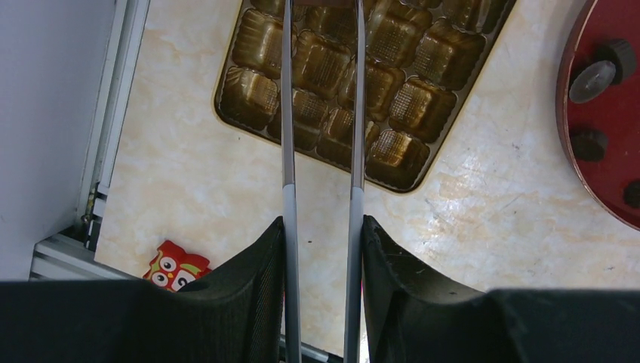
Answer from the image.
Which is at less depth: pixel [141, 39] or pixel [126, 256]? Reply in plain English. Pixel [141, 39] is closer to the camera.
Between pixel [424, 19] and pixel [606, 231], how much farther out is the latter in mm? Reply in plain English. Pixel [606, 231] sits 59mm further back.
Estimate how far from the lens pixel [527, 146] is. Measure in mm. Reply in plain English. Its depth is about 303mm.
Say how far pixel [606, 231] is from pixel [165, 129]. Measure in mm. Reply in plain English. approx 450mm
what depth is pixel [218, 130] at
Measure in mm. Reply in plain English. I'd estimate 317mm.
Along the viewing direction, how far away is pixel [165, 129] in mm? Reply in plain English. It's roughly 320mm from the lens.
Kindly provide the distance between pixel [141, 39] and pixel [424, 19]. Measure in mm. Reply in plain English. The distance is about 257mm.
